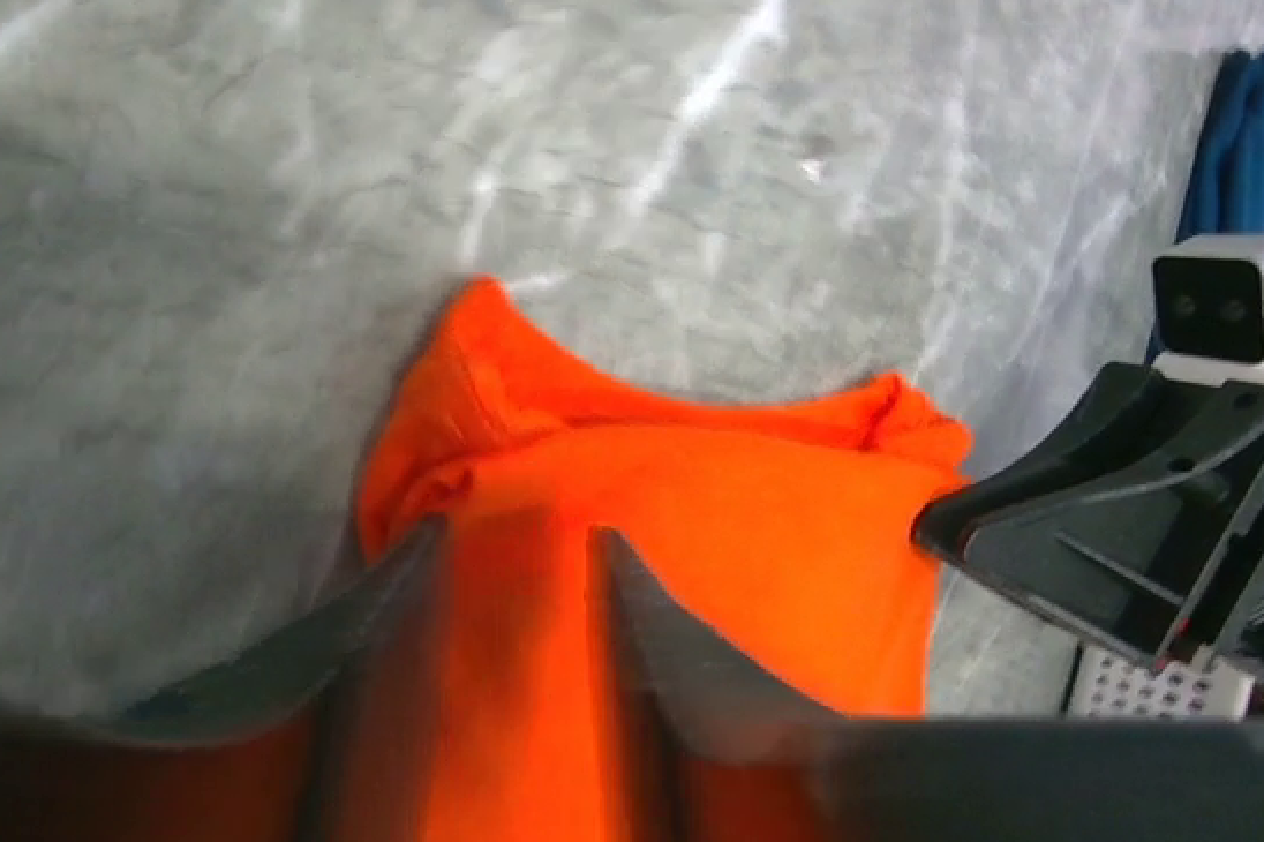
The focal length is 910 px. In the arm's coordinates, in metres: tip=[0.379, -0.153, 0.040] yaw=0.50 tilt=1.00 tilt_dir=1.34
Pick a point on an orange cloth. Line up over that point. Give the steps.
Orange cloth: pixel (769, 515)
Spot straight below the gripper: (451, 520)
Offset right in the image ≈ 0.104 m
Offset up in the image ≈ -0.019 m
Image right, in the arm's axes = (cos(yaw), sin(yaw)) = (cos(0.50), sin(0.50)) = (0.878, 0.479)
Image up, in the arm's axes = (-sin(yaw), cos(yaw)) = (-0.479, 0.878)
Move = offset right × image right + offset up × image up = 0.104 × (0.878, 0.479) + (-0.019) × (-0.479, 0.878) = (0.100, 0.033) m
Target = tip + move = (0.379, -0.153) + (0.100, 0.033) = (0.479, -0.120) m
Length of the move = √(0.100² + 0.033²) = 0.105 m
Already lined up (within 0.02 m)? 0.105 ≥ 0.02, so no
